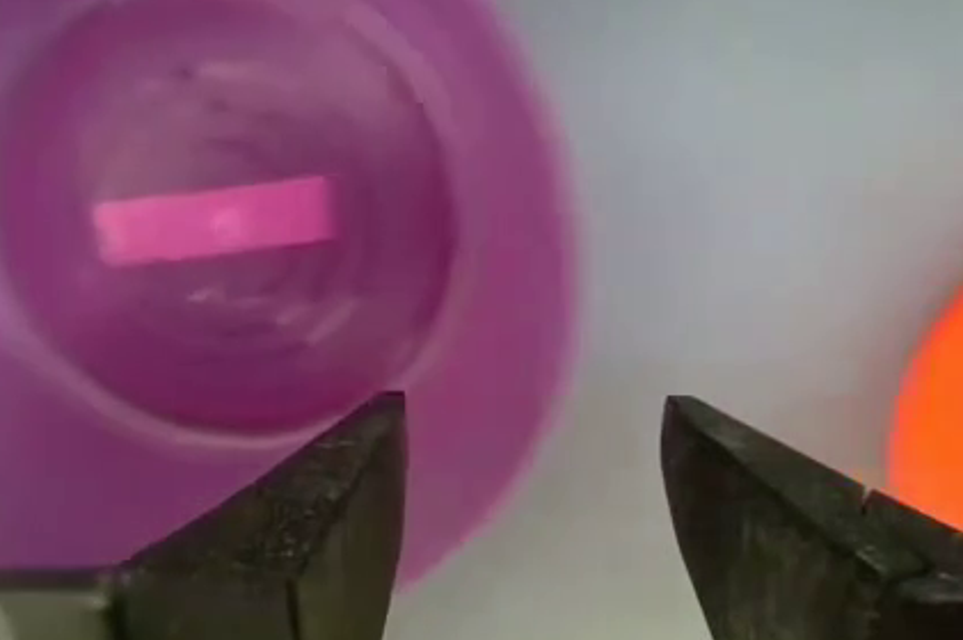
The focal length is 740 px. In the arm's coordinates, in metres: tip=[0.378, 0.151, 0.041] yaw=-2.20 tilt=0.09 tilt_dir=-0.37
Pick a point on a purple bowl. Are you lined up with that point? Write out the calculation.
Purple bowl: at (495, 227)
Going straight down, the gripper lands at: (520, 334)
Offset right in the image ≈ -0.005 m
Offset up in the image ≈ 0.022 m
Image right, in the arm's axes = (cos(yaw), sin(yaw)) = (cos(-2.20), sin(-2.20)) = (-0.589, -0.808)
Image up, in the arm's axes = (-sin(yaw), cos(yaw)) = (0.808, -0.589)
Move = offset right × image right + offset up × image up = -0.005 × (-0.589, -0.808) + 0.022 × (0.808, -0.589) = (0.021, -0.009) m
New position = tip + move = (0.378, 0.151) + (0.021, -0.009) = (0.399, 0.142) m
Length of the move = √(0.021² + (-0.009)²) = 0.023 m
Lined up (within 0.02 m)? 0.023 ≥ 0.02, so no
